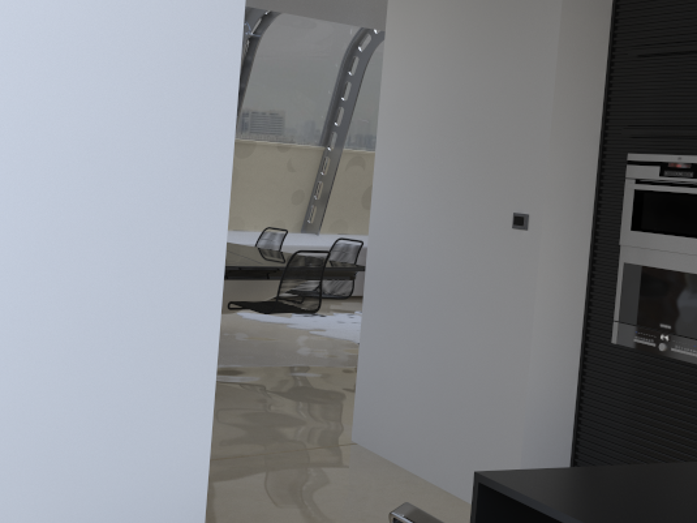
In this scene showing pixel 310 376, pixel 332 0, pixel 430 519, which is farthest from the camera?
pixel 332 0

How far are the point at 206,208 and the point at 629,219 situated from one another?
2752 millimetres

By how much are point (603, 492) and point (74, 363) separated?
1.18 meters

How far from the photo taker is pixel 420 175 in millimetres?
5946

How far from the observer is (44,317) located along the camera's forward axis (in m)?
2.55

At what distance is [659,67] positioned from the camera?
4893 mm

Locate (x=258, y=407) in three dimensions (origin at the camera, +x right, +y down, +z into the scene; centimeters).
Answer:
(-55, 89, 711)

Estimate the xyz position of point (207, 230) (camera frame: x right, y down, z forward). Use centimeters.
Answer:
(-33, -7, 271)

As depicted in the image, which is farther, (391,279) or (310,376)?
(310,376)

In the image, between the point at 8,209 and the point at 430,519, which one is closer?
the point at 430,519

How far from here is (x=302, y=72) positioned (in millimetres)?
12626

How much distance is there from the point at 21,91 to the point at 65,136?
0.45 feet

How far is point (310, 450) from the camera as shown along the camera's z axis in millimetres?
6163

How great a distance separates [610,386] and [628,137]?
1.06m

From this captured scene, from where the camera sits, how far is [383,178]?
627 cm

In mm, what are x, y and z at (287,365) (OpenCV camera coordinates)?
(-462, 778, 8680)

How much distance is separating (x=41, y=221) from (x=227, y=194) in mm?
449

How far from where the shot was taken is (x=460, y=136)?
5633 millimetres

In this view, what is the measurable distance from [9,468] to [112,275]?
0.49m

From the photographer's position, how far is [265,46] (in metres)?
12.1

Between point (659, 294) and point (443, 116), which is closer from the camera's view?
point (659, 294)

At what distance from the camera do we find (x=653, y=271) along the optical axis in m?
4.88

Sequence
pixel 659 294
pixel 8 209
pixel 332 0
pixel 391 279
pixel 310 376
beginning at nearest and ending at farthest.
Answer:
pixel 8 209 < pixel 659 294 < pixel 391 279 < pixel 310 376 < pixel 332 0
